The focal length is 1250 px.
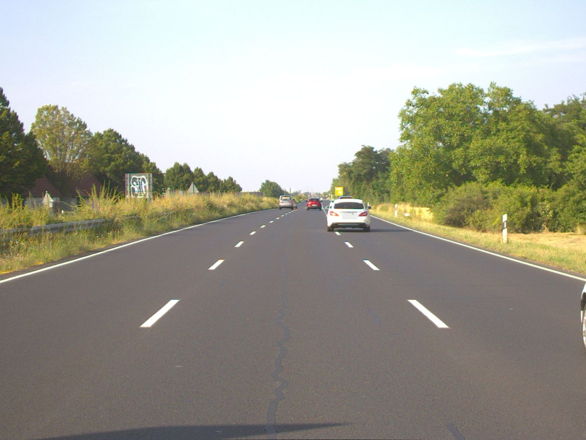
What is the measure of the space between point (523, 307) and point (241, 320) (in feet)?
14.4

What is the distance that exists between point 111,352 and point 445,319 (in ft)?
16.3

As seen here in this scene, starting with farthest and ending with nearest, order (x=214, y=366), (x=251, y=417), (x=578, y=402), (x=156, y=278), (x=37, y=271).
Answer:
(x=37, y=271) > (x=156, y=278) > (x=214, y=366) > (x=578, y=402) > (x=251, y=417)

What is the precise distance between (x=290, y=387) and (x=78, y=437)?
2554mm

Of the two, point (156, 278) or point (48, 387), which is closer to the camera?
point (48, 387)

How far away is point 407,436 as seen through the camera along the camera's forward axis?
8172 mm

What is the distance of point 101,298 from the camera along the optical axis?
18.4m

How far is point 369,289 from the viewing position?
20933 millimetres

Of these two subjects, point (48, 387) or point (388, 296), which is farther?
point (388, 296)

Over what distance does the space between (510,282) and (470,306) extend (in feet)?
17.8

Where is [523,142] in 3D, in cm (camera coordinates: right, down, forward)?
(1426, -473, 7748)

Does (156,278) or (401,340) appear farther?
(156,278)

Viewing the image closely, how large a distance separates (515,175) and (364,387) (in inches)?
2757

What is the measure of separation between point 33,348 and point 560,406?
19.3 feet

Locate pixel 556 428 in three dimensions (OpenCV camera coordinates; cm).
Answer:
(175, 138, 832)

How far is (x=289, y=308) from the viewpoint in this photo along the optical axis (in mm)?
17461

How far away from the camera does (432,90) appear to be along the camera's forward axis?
79.6 metres

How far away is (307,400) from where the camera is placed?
9625 millimetres

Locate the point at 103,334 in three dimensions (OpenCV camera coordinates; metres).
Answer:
(-2.16, 1.29, 14.36)

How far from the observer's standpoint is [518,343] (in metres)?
13.4

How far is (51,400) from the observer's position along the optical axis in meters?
9.62

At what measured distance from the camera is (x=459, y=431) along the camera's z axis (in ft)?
27.1

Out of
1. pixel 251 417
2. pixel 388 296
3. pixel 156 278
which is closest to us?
pixel 251 417
